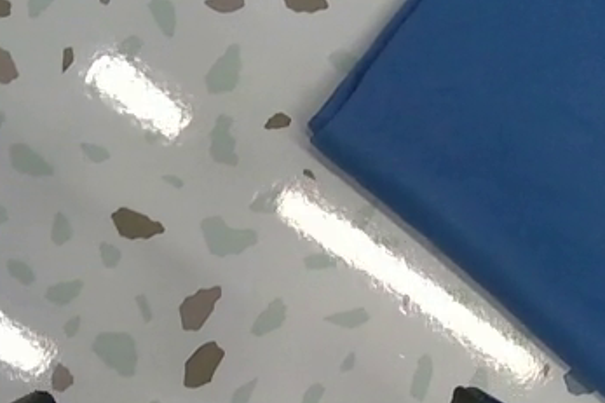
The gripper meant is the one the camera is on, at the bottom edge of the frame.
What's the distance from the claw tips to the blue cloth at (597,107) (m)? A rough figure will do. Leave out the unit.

0.21

